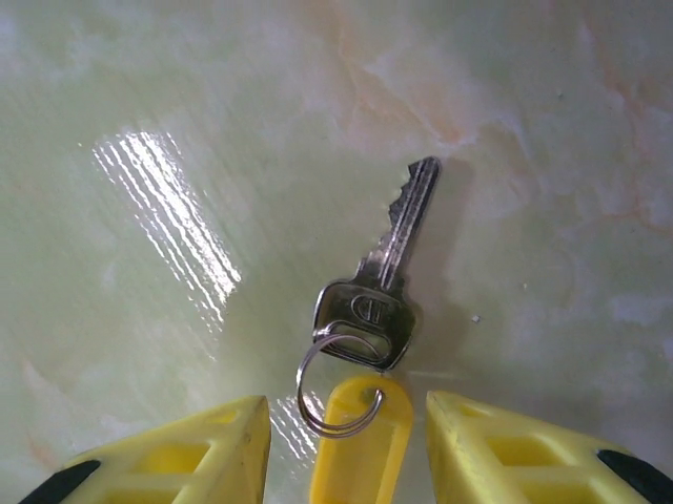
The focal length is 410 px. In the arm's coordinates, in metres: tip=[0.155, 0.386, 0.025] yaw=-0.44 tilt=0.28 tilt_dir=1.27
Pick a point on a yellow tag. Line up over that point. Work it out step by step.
Yellow tag: at (363, 446)
Going straight down, the gripper lands at: (348, 393)
Offset right in the image ≈ 0.003 m
Offset up in the image ≈ -0.016 m
Image right, in the arm's axes = (cos(yaw), sin(yaw)) = (cos(-0.44), sin(-0.44)) = (0.905, -0.426)
Image up, in the arm's axes = (-sin(yaw), cos(yaw)) = (0.426, 0.905)
Move = offset right · image right + offset up · image up = 0.003 · (0.905, -0.426) + (-0.016) · (0.426, 0.905) = (-0.004, -0.016) m
Target = tip + move = (0.155, 0.386) + (-0.004, -0.016) = (0.151, 0.370) m
Distance to move = √((-0.004)² + (-0.016)²) = 0.016 m
Lined up before moving (within 0.02 m)? 0.016 < 0.02, so yes
